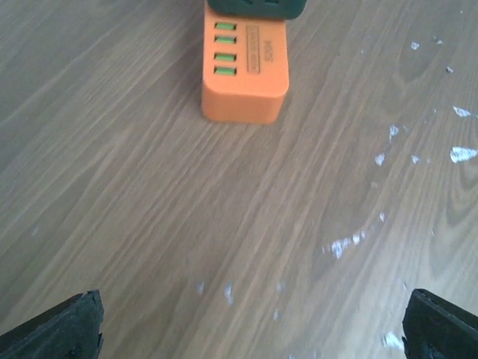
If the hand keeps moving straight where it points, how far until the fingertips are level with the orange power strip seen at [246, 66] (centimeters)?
12.4 cm

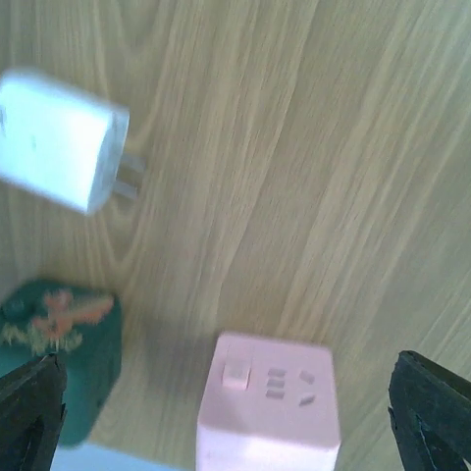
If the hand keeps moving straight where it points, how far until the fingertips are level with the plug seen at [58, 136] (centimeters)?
7.3 cm

